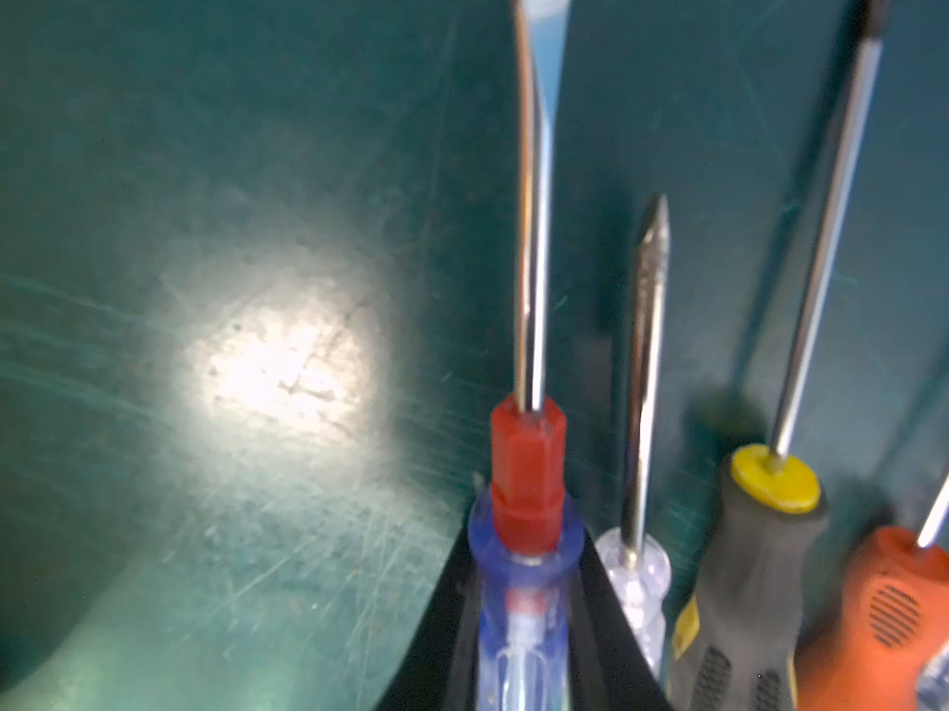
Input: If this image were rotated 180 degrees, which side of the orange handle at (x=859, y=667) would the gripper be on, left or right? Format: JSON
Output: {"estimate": "right"}
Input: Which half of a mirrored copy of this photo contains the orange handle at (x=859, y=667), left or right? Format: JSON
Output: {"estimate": "left"}
